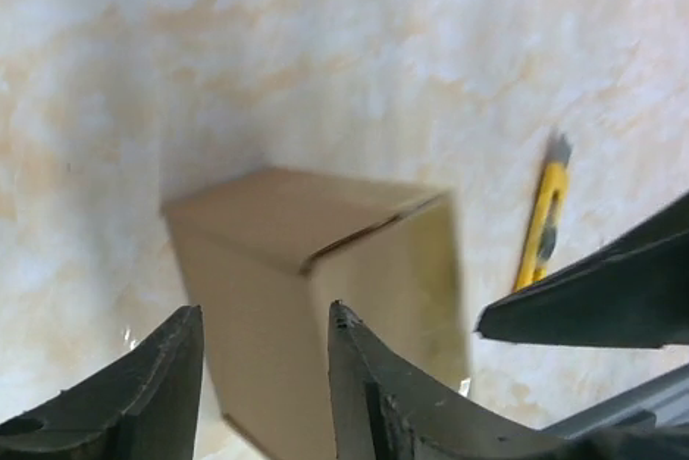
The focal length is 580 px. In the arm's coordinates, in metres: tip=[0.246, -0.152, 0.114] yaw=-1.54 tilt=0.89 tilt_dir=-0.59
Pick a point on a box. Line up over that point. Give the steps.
Box: at (273, 244)
Spot straight below the gripper: (116, 256)
Offset right in the image ~ 0.020 m
Offset up in the image ~ 0.014 m
Image right, in the arm's axes = (cos(yaw), sin(yaw)) = (cos(-1.54), sin(-1.54)) = (0.031, -1.000)
Image up, in the arm's axes = (-sin(yaw), cos(yaw)) = (1.000, 0.031)
Move = offset right * image right + offset up * image up = 0.020 * (0.031, -1.000) + 0.014 * (1.000, 0.031) = (0.015, -0.020) m
Goal = tip + move = (0.246, -0.152) + (0.015, -0.020) = (0.261, -0.172) m
Distance to move = sqrt(0.015**2 + (-0.020)**2) = 0.025 m
Lined up to begin with (within 0.02 m)? 0.025 >= 0.02, so no
